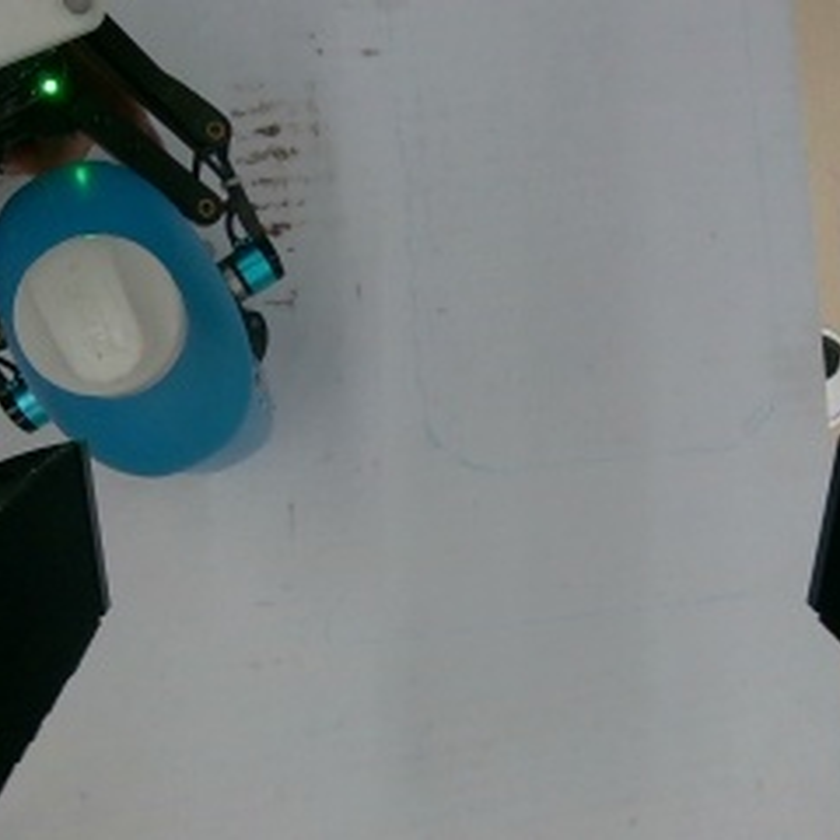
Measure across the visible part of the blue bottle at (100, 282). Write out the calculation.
True span ≈ 8.1 cm
Endpoints: (46, 173), (193, 467)
Span in pixels = sqrt((193 - 46)^2 + (467 - 173)^2) = 329 px
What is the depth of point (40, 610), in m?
0.08
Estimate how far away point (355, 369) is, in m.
0.35
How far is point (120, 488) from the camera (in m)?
0.33
